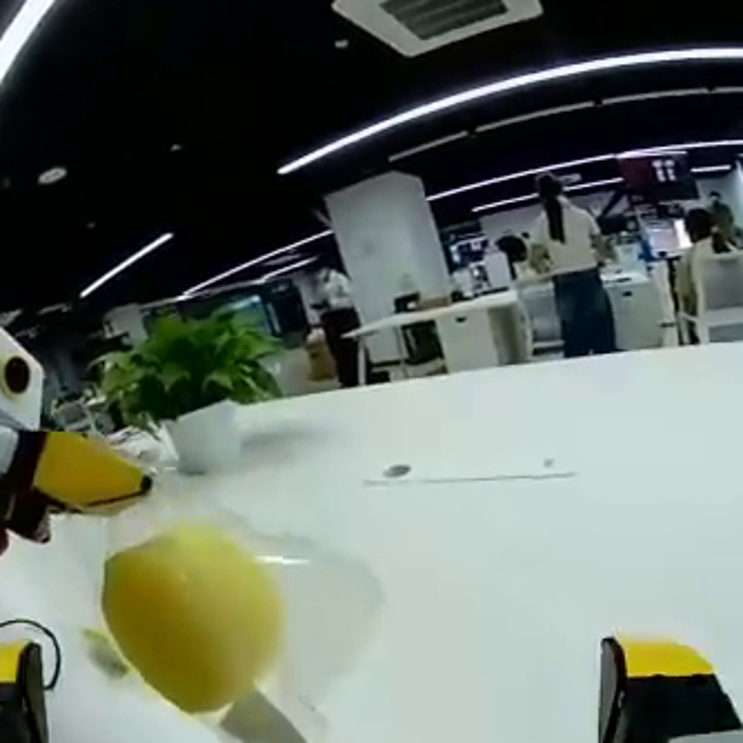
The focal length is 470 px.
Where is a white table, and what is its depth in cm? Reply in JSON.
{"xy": [721, 517], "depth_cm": 30.6}
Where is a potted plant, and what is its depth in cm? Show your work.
Location: (192, 372)
Opposite edges: (155, 426), (243, 322)
Size in the image = √((243 − 155)² + (426 − 322)²) = 136 px
Real size ≈ 27.2 cm
Depth = focal length × real size ÷ size in the image = 470 × 27.2 ÷ 136 = 94.0 cm
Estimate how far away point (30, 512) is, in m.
0.204
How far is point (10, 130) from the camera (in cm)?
197.0
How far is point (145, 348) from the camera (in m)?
0.840
